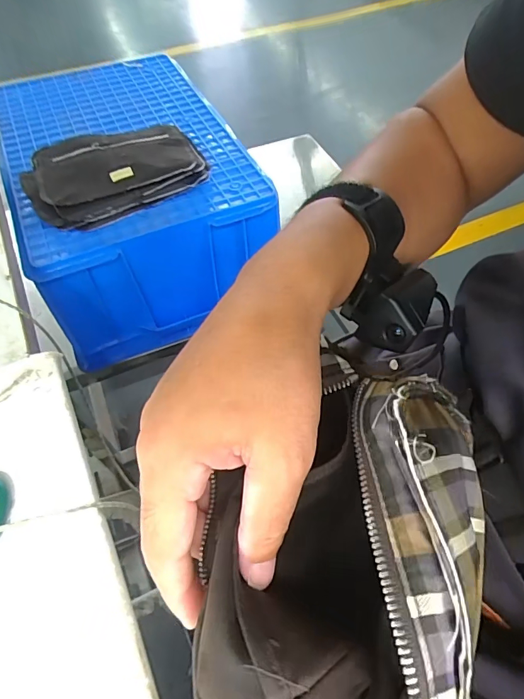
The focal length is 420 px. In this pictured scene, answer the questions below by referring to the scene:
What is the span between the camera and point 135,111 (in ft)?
2.25

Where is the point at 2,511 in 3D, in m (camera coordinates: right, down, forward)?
(-0.165, 0.103, 0.269)

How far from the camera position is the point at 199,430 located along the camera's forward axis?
16.1 centimetres

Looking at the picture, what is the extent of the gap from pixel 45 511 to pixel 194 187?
439 mm

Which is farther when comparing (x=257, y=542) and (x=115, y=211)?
(x=115, y=211)

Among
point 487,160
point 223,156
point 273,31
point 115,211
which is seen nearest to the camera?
point 487,160

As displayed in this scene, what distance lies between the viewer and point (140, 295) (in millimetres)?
588

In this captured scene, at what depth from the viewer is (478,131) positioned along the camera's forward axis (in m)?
0.27

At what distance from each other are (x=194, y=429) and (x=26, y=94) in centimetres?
81.6

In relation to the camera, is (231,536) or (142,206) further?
(142,206)

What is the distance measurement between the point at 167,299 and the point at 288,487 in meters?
0.49

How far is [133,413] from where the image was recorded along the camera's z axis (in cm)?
112.4

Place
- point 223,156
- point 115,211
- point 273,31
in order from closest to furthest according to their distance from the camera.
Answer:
point 115,211 → point 223,156 → point 273,31

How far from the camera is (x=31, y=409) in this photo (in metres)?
0.31

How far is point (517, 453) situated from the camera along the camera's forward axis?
26.5 centimetres

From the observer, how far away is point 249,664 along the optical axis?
15.1 cm

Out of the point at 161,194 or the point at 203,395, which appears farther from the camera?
the point at 161,194

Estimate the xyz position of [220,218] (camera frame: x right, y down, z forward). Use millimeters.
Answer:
(-54, -170, 549)

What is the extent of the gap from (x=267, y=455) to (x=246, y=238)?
18.04 inches

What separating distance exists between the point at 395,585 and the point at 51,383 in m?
0.28

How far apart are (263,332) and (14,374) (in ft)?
0.81

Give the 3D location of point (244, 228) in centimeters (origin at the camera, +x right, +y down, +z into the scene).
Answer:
(-2.3, -16.3, 57.1)

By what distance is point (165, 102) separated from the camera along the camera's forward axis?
0.70 m
